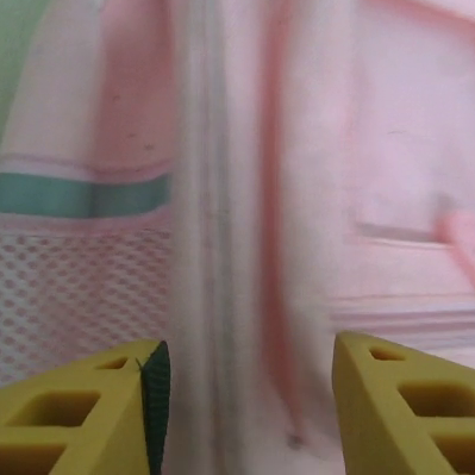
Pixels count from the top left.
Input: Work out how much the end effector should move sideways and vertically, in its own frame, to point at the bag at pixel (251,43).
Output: 0.2 cm right / 5.4 cm up.
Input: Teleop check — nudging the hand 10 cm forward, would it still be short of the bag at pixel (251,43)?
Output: No.
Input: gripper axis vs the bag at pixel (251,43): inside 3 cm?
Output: No.
